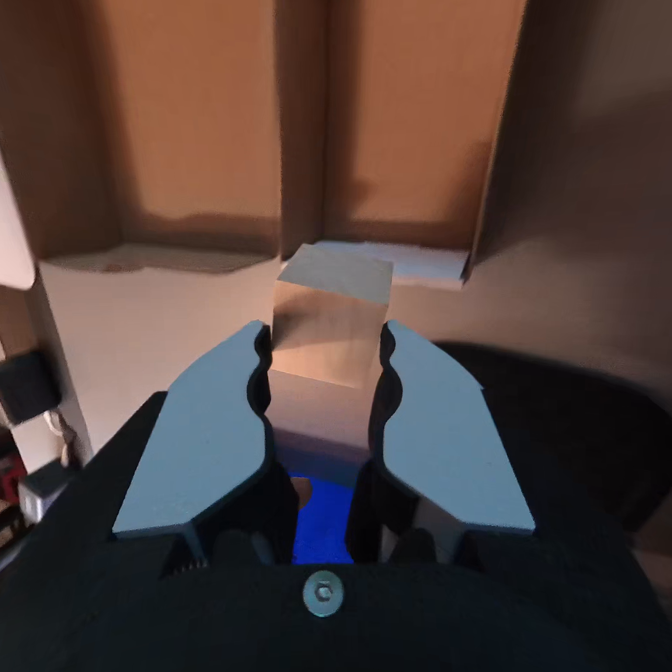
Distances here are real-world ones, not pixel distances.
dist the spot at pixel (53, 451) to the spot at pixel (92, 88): 53.7 cm.
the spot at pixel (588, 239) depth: 19.9 cm.
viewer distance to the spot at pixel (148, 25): 17.7 cm.
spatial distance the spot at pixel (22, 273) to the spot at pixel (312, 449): 37.7 cm.
